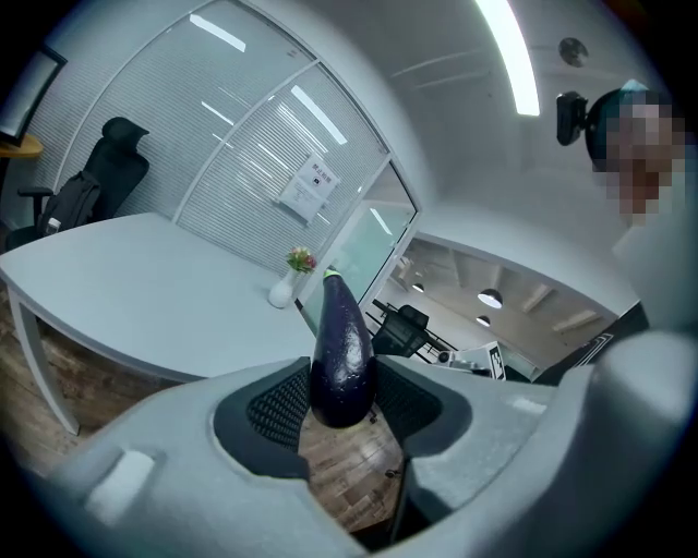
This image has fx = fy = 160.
Prompt: Work out how far the eggplant is from the camera's viewpoint. (Unit: metres) Answer in a sentence.
Response: It's 0.11 meters away.

Prompt: Find the distance between point 238,268 and the camera. (Unit: metres) Tell me briefly.
Response: Roughly 0.88 meters.

Prompt: I want to know how far point 324,216 is from point 414,277. (Unit: metres) Answer in a sentence.
Response: It comes to 5.30 meters.

